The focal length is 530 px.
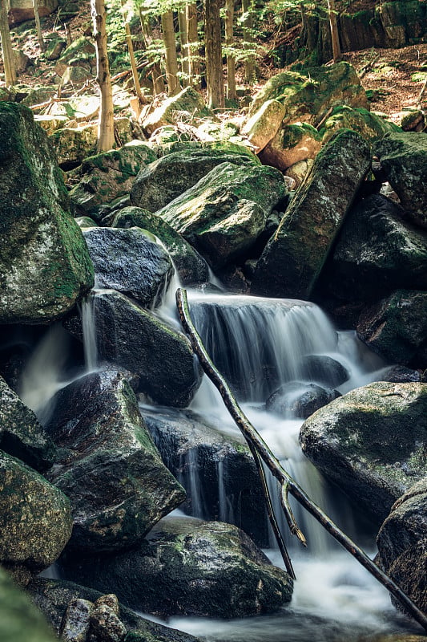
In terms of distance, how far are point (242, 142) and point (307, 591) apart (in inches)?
488

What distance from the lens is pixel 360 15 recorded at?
25156 millimetres

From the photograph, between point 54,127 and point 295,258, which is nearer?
point 295,258

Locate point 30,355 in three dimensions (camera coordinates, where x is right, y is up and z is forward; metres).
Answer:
(-1.98, -0.38, 5.71)

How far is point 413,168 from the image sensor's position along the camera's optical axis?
786cm

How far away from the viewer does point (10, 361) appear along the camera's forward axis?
219 inches

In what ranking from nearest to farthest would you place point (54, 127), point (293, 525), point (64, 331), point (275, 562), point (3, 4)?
point (293, 525) < point (275, 562) < point (64, 331) < point (54, 127) < point (3, 4)

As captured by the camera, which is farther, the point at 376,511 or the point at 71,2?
the point at 71,2

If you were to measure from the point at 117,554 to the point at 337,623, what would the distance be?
170 cm

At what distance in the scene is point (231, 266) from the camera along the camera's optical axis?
939 centimetres

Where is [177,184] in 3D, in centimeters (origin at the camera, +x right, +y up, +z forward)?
(-74, 278, 1084)

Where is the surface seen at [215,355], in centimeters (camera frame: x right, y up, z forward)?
(3, -48, 735)

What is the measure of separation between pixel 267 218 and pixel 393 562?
22.3 feet

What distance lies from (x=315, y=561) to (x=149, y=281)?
145 inches

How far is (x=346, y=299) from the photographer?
8734 millimetres

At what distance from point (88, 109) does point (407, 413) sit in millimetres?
15029

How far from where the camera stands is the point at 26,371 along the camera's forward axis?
18.4 ft

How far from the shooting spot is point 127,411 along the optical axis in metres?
4.67

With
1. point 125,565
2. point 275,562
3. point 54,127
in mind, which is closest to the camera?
point 125,565

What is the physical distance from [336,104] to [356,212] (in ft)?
36.7

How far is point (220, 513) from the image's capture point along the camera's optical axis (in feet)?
16.7

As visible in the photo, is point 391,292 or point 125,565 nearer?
point 125,565

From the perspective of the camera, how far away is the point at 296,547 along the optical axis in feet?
16.8
